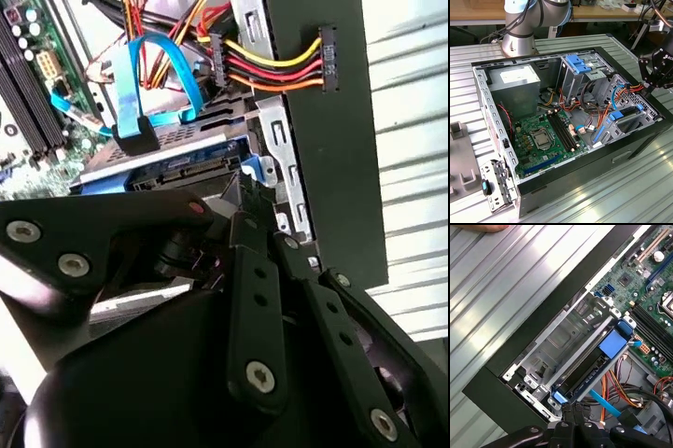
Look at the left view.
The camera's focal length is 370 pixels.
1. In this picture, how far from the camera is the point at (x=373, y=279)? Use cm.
21.7 centimetres
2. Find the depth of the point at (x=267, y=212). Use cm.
14.6 centimetres
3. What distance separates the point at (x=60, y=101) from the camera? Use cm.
27.4 centimetres
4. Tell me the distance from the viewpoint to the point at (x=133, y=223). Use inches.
3.7 inches
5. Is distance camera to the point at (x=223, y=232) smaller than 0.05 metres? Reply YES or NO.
NO
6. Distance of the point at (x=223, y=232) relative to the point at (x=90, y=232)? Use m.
0.050 metres
